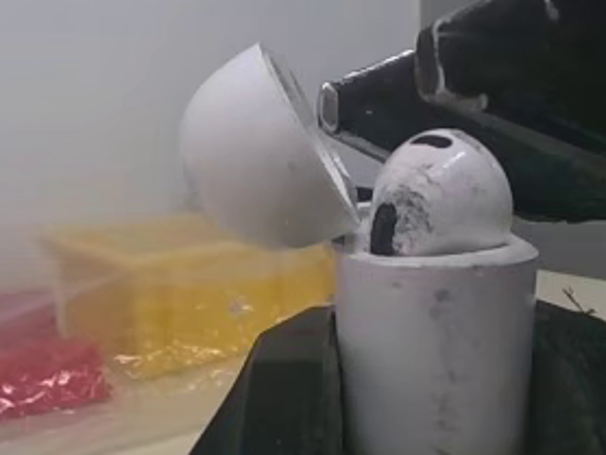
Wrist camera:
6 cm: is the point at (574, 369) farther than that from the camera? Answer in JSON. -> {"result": true}
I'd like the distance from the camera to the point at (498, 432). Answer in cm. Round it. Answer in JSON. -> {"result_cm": 8}
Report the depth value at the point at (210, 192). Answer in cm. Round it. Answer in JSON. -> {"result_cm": 8}
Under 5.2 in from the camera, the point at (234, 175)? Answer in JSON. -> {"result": true}
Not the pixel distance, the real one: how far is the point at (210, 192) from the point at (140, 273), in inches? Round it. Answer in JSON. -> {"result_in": 16}
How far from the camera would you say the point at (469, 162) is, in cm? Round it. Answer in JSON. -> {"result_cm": 8}
